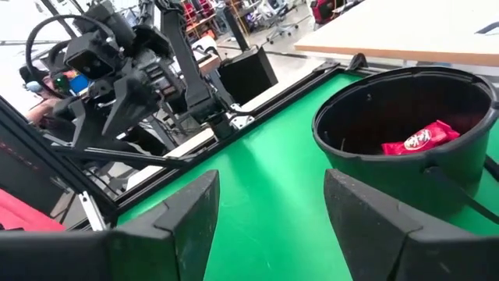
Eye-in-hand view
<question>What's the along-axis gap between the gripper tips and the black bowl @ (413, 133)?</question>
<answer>24.6 centimeters.</answer>
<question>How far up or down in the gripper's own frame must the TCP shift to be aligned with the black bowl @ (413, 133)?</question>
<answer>6.5 centimeters down.</answer>
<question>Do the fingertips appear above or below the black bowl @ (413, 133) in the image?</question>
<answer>Below.</answer>
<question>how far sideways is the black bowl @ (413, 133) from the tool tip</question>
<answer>22.7 centimeters right.</answer>
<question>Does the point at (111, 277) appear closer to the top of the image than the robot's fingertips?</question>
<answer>No.</answer>
